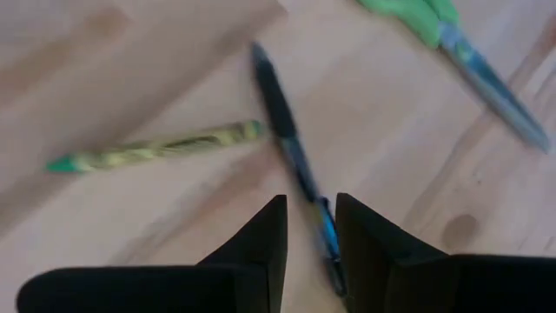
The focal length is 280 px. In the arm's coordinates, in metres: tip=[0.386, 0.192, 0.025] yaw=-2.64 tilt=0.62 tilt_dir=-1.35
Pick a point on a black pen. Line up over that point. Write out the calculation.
Black pen: pixel (279, 111)
Going straight down, the gripper lands at: (293, 207)
Error right in the image ≈ -0.008 m
Error up in the image ≈ 0.049 m
Image right, in the arm's axes = (cos(yaw), sin(yaw)) = (cos(-2.64), sin(-2.64)) = (-0.877, -0.481)
Image up, in the arm's axes = (-sin(yaw), cos(yaw)) = (0.481, -0.877)
Move = error right × image right + error up × image up = -0.008 × (-0.877, -0.481) + 0.049 × (0.481, -0.877) = (0.031, -0.039) m
New position = tip + move = (0.386, 0.192) + (0.031, -0.039) = (0.417, 0.153) m
Length of the move = √(0.031² + (-0.039)²) = 0.050 m
Already lined up (within 0.02 m)? 0.050 ≥ 0.02, so no
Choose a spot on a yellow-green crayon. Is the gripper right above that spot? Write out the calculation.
Yellow-green crayon: pixel (88, 161)
Going straight down, the gripper lands at: (293, 207)
Error right in the image ≈ -0.091 m
Error up in the image ≈ 0.019 m
Image right, in the arm's axes = (cos(yaw), sin(yaw)) = (cos(-2.64), sin(-2.64)) = (-0.877, -0.481)
Image up, in the arm's axes = (-sin(yaw), cos(yaw)) = (0.481, -0.877)
Move = error right × image right + error up × image up = -0.091 × (-0.877, -0.481) + 0.019 × (0.481, -0.877) = (0.089, 0.027) m
New position = tip + move = (0.386, 0.192) + (0.089, 0.027) = (0.475, 0.219) m
Length of the move = √(0.089² + 0.027²) = 0.093 m
Lined up (within 0.02 m)? 0.093 ≥ 0.02, so no
